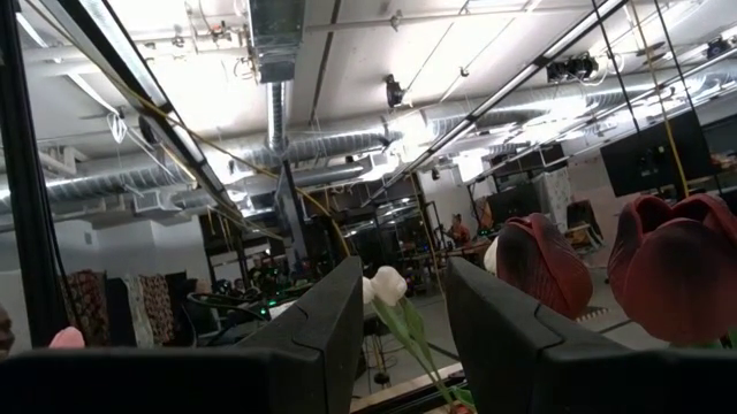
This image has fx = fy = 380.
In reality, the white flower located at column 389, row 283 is 3.6 centimeters wide.
